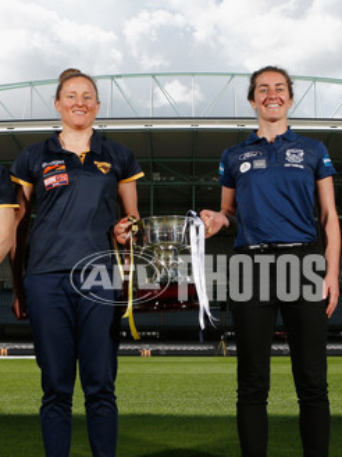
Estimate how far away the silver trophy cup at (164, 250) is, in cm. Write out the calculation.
Edges: (169, 215), (169, 278)
Real span ≈ 33.8 cm
Apparent span = 278 - 215 = 63 px
Focal length ≈ 630 px
Distance = focal length × real span / apparent span = 630 × 33.8 / 63 = 338.0 cm
